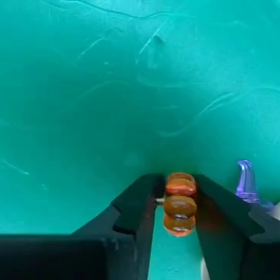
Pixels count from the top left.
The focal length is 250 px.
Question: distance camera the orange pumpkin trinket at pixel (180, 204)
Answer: ~3.4 inches

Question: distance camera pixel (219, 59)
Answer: ~3.4 inches

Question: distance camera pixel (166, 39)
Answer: ~3.2 inches

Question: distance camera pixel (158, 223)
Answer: ~4.0 inches

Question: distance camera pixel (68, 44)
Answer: ~3.1 inches

